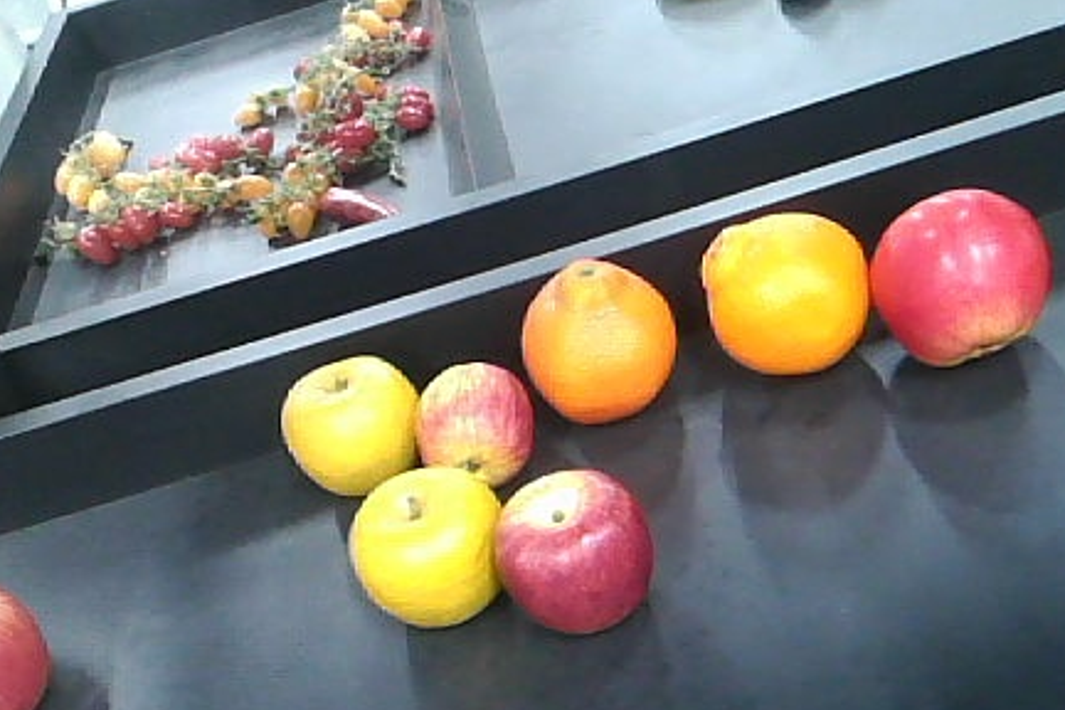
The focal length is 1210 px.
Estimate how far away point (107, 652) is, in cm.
68.7
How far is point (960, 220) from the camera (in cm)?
64.2
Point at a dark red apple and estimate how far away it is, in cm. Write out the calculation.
Pixel: (962, 265)
Edges: (925, 199), (1000, 349)
Size in pixels = sqrt((1000 - 925)^2 + (349 - 199)^2) = 168 px
Real size ≈ 9.0 cm
Depth = focal length * real size / size in pixels = 1210 * 9.0 / 168 = 64.8 cm
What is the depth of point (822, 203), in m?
0.74
